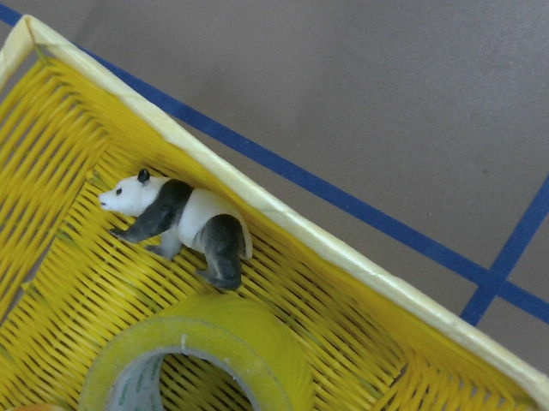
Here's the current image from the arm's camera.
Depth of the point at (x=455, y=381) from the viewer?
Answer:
0.185 meters
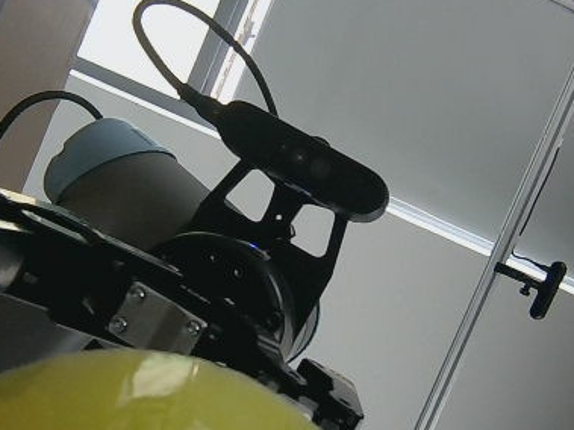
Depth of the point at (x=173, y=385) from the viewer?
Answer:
0.126 meters
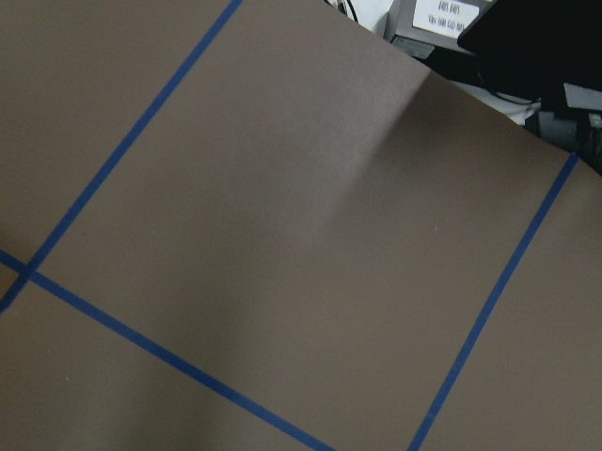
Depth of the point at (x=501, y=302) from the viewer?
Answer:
0.442 meters
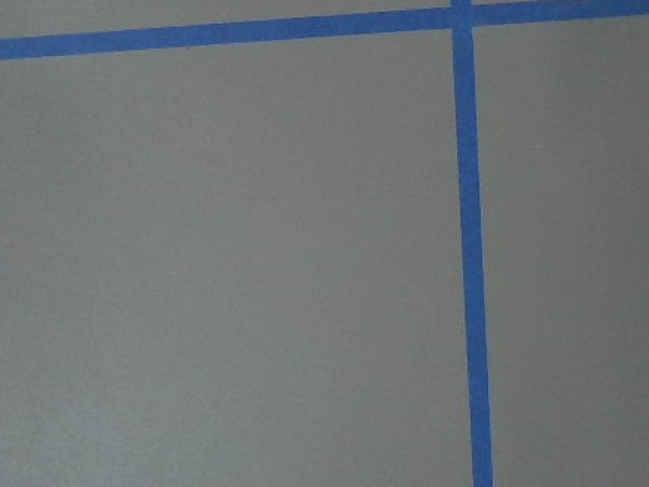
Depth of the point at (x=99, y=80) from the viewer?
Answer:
0.348 meters
